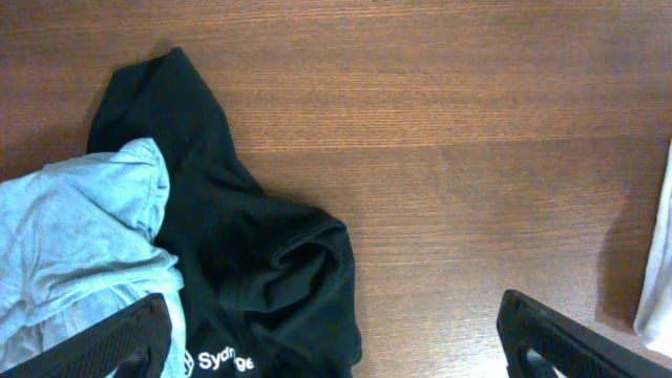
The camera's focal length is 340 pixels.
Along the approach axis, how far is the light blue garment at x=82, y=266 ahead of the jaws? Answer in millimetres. 118 millimetres
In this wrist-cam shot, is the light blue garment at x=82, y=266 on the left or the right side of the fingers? left
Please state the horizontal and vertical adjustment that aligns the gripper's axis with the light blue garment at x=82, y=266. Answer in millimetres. 178 millimetres left, 81 millimetres down
